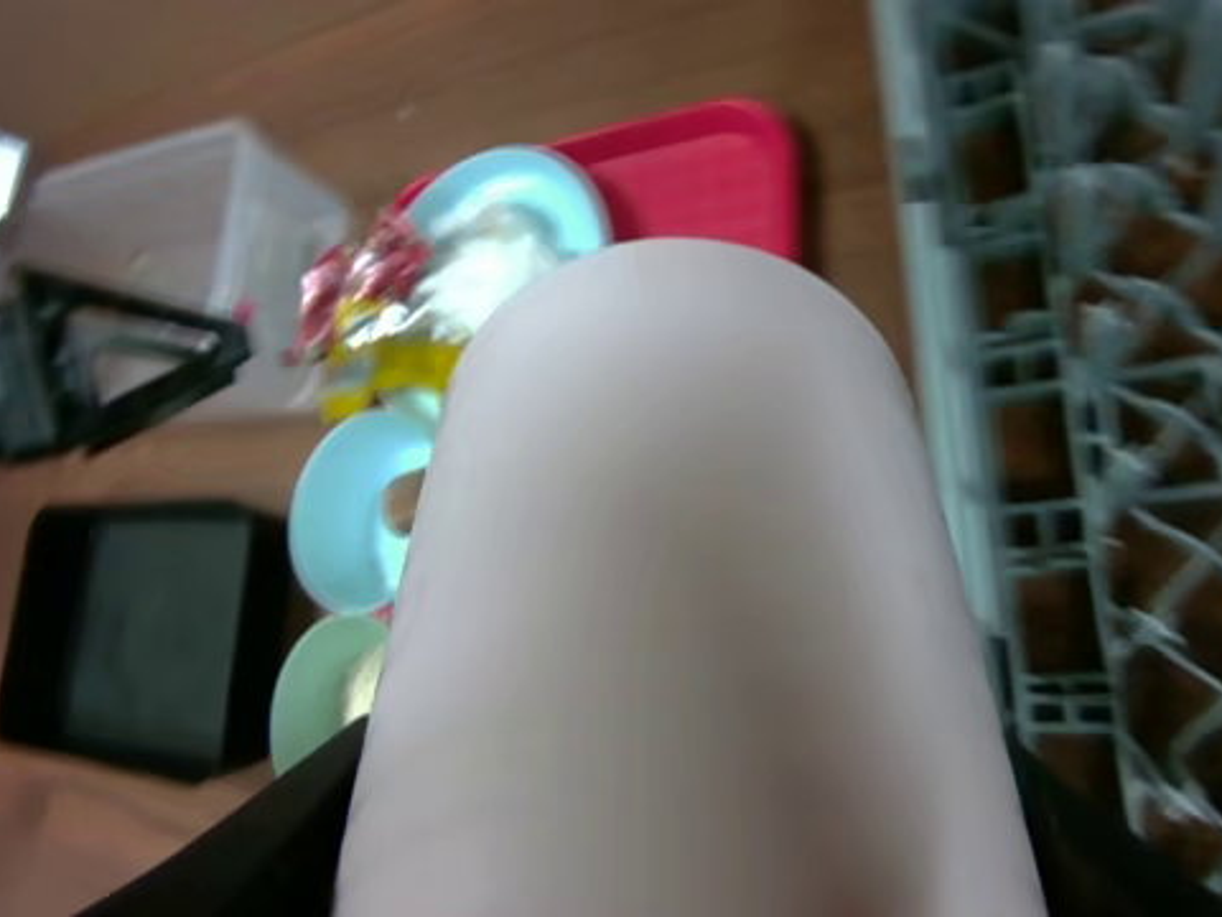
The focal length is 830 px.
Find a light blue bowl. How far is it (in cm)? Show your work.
Location: (350, 551)
Opposite edges: (331, 611), (377, 410)
Size in the image = √((377 − 331)² + (611 − 410)²) = 206 px
Actual size ≈ 12.1 cm
Distance = focal length × actual size / size in the image = 830 × 12.1 / 206 = 48.8 cm
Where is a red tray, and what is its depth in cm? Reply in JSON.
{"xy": [693, 169], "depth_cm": 47.8}
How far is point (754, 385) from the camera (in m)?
0.084
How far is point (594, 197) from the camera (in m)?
0.479
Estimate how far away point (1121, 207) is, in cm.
36.7
